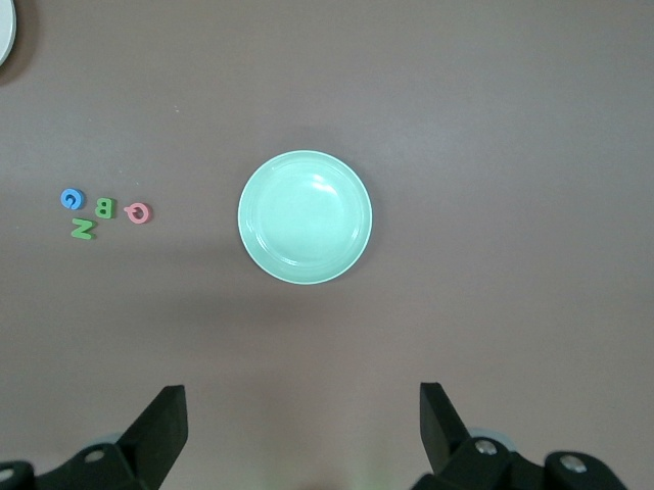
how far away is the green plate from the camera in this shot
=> about 60.5 centimeters
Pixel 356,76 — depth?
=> about 57.5 centimeters
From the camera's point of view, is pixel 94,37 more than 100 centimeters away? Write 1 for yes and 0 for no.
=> 0
